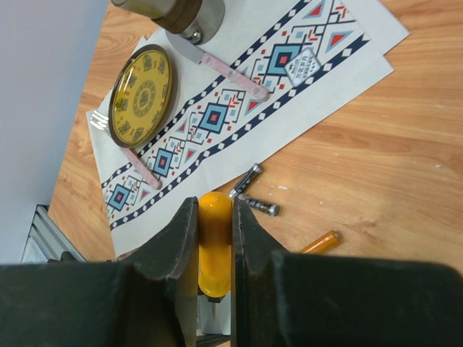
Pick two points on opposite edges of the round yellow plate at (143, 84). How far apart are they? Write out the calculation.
Real size ≈ 14.8 cm
Edge pixels: (125, 146), (156, 45)
Apparent size = sqrt((156 - 125)^2 + (146 - 45)^2) = 106 px
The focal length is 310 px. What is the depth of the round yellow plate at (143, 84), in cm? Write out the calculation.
Distance = focal length * real size / apparent size = 310 * 14.8 / 106 = 43.3 cm
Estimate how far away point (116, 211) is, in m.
0.43
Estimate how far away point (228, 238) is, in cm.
12.9
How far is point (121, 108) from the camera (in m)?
0.48
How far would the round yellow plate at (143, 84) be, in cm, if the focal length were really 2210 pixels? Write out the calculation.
Distance = focal length * real size / apparent size = 2210 * 14.8 / 106 = 308.6 cm
